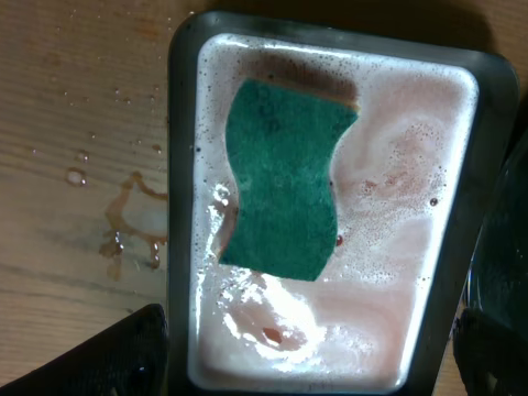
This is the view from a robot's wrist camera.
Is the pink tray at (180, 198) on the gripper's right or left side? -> Left
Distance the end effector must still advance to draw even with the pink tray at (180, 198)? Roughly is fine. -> 14 cm
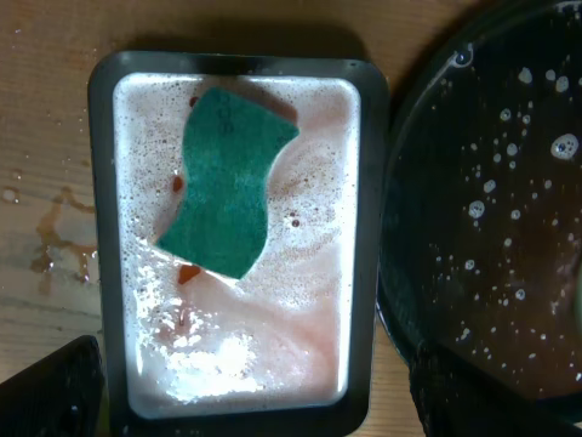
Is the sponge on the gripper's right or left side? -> Left
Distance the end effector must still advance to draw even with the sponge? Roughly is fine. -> 18 cm
